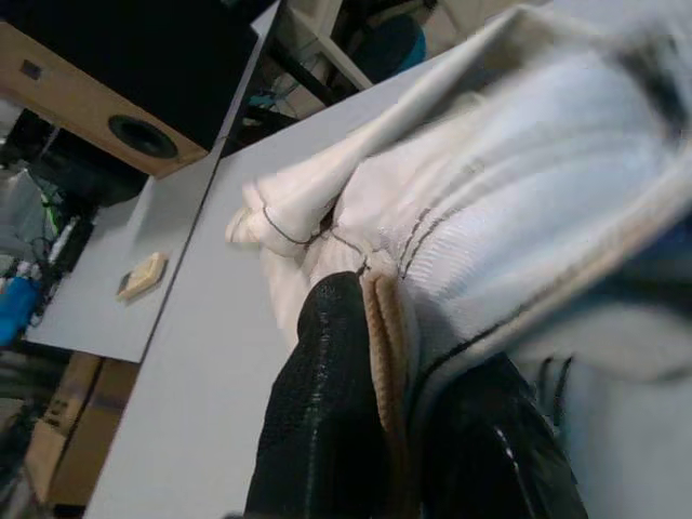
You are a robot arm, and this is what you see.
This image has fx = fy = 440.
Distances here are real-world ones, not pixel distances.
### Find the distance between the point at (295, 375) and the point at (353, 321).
1.1cm.

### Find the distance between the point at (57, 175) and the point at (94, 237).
15.7cm.

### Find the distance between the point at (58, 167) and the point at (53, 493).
74.8cm.

